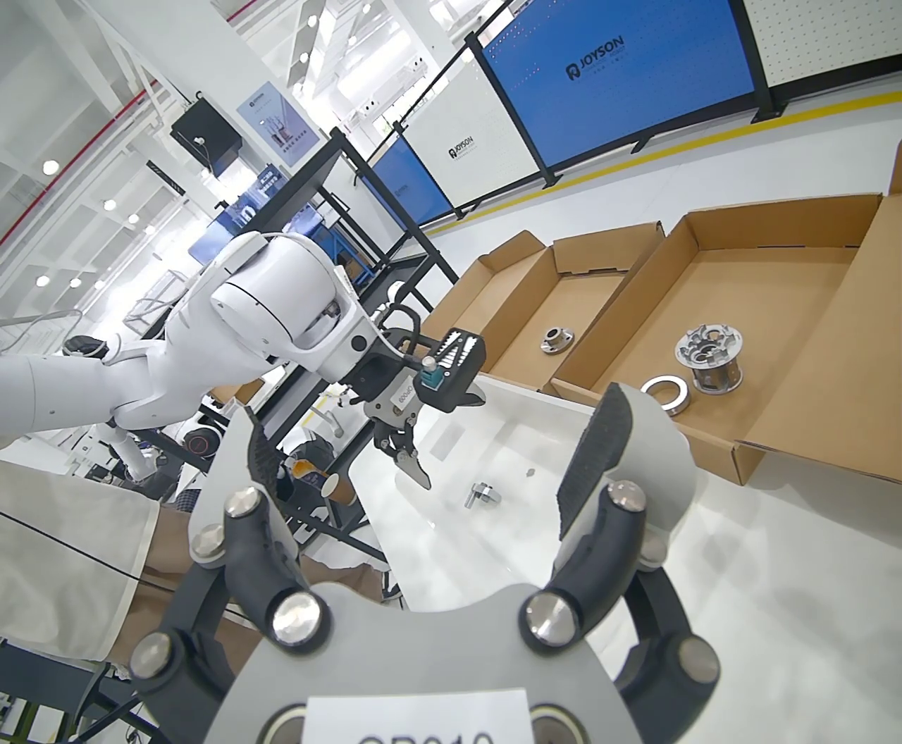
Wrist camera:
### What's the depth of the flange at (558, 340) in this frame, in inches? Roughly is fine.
22in

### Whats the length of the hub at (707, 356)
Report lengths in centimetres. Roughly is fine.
7cm

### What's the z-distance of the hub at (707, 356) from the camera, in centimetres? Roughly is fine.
33cm

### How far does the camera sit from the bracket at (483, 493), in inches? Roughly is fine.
18in

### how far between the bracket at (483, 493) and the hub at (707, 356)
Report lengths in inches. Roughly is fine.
12in

